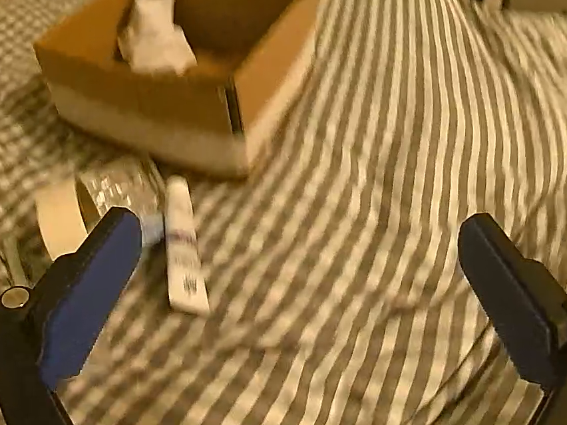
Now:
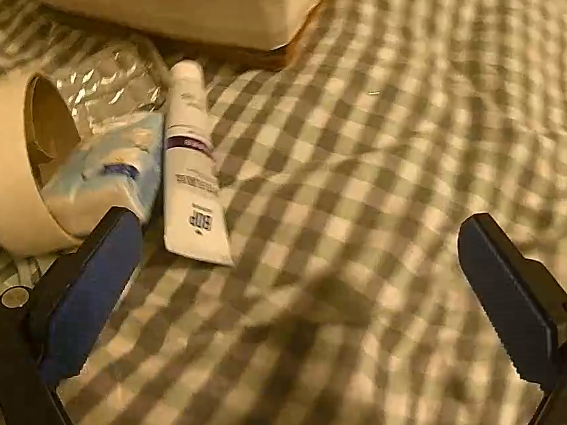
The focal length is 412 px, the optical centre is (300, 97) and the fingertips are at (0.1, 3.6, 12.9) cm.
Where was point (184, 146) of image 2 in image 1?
[178, 240]
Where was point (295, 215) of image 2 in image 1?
[249, 284]
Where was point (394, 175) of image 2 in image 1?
[315, 260]
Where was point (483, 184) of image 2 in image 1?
[381, 267]
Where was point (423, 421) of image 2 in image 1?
[333, 416]
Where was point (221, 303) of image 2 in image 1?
[203, 336]
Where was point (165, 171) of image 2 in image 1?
[167, 255]
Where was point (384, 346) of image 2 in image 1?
[307, 367]
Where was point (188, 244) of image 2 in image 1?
[182, 302]
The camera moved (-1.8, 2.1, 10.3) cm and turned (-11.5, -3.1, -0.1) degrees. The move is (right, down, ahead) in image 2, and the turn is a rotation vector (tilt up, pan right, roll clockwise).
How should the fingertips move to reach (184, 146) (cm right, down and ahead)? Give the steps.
In image 1: (178, 240)
Lens distortion: too large to triangulate
Depth by eye ≈ 18.0 cm
Right of the camera ≈ -5.3 cm
Down from the camera ≈ 2.2 cm
Offset = (right, down, depth) - fingertips = (-5.3, 2.2, 18.0) - (0.1, 3.6, 12.9) = (-5.4, -1.4, 5.1) cm
If I closed now, would that point be between the fingertips? no
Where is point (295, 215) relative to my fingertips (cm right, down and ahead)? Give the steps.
In image 1: (249, 284)
Lens distortion: too large to triangulate
Depth by eye ≈ 16.9 cm
Right of the camera ≈ -0.2 cm
Down from the camera ≈ 5.0 cm
Offset = (right, down, depth) - fingertips = (-0.2, 5.0, 16.9) - (0.1, 3.6, 12.9) = (-0.3, 1.4, 4.0) cm
If I closed now, would that point be between the fingertips? no
